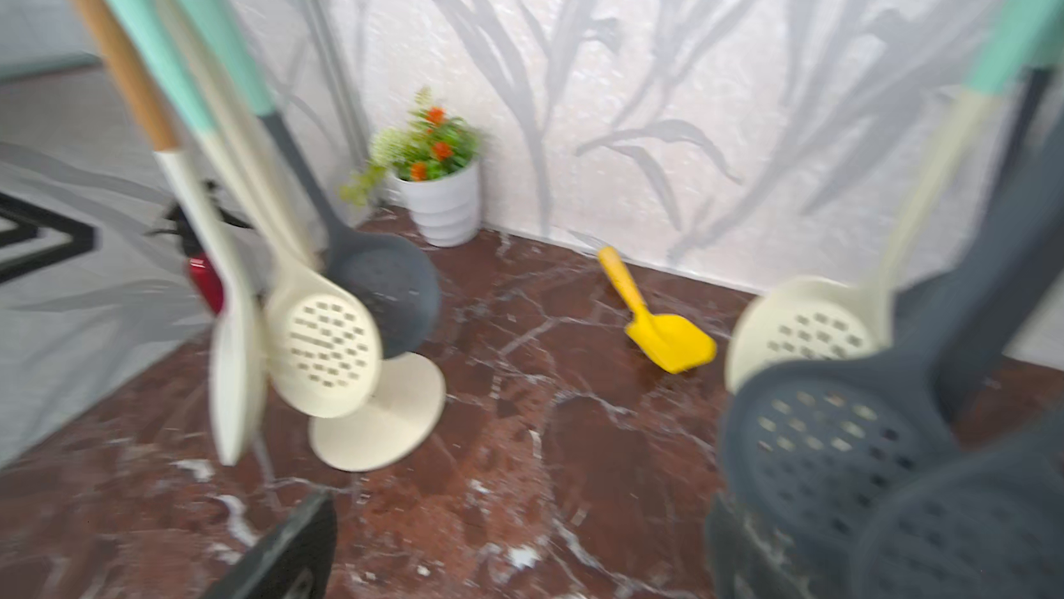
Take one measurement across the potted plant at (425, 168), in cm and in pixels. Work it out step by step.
Actual size ≈ 17.9 cm
Opposite edges: (376, 137), (479, 202)
Size in the image = √((479 − 376)² + (202 − 137)²) = 122 px
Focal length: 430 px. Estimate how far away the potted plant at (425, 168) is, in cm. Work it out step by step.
Depth = focal length × actual size ÷ size in the image = 430 × 17.9 ÷ 122 = 63.1 cm
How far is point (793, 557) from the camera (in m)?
0.073
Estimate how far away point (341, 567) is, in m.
0.345
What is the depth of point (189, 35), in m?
0.241
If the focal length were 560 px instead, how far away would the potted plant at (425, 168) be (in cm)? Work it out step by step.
Depth = focal length × actual size ÷ size in the image = 560 × 17.9 ÷ 122 = 82.2 cm
